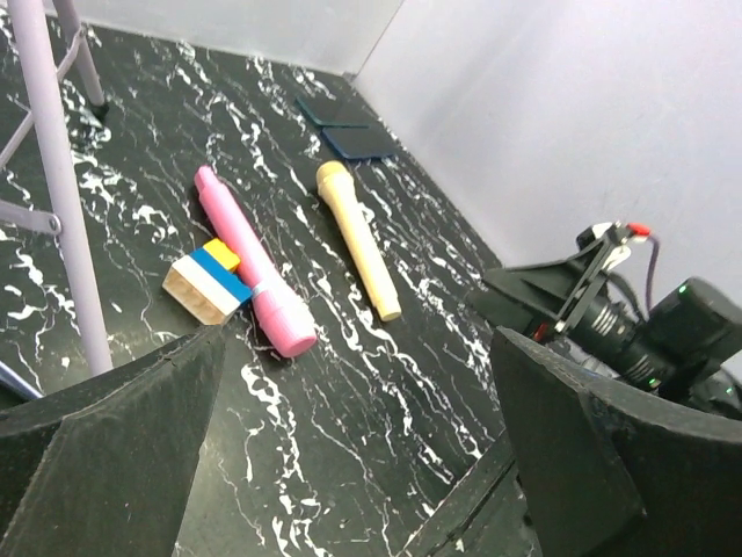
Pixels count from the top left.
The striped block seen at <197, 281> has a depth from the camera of 387 mm.
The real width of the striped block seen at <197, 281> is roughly 65 mm.
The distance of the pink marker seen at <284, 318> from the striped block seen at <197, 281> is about 81 mm.
